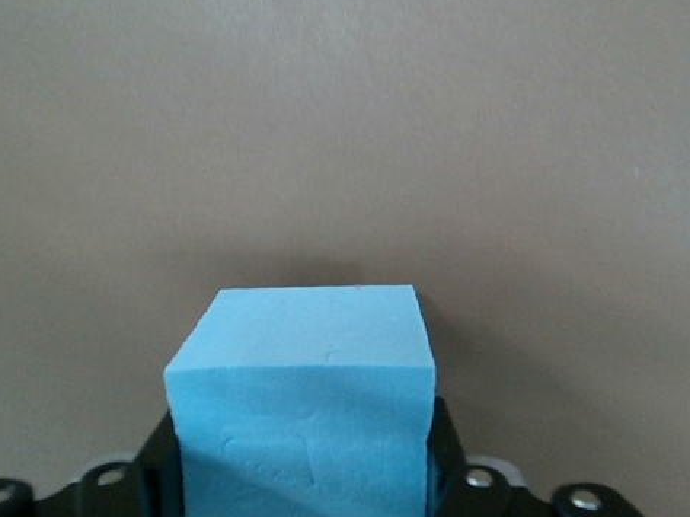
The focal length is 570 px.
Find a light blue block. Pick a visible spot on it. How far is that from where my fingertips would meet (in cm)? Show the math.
Where the fingertips would meet: pixel (311, 422), depth ~ 16.4 cm
Light blue block: pixel (302, 388), depth ~ 13.2 cm
Forward = object depth - fingertip depth = 13.2 - 16.4 = -3.2 cm
Right of the fingertips ~ 0.0 cm
Down from the fingertips ~ -2.0 cm
Straight-line distance = sqrt(forward**2 + right**2 + down**2) = sqrt((-3.2)**2 + 0.0**2 + (-2.0)**2) = 3.8 cm
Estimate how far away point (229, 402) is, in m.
0.132
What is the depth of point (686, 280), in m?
0.197
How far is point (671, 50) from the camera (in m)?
0.185
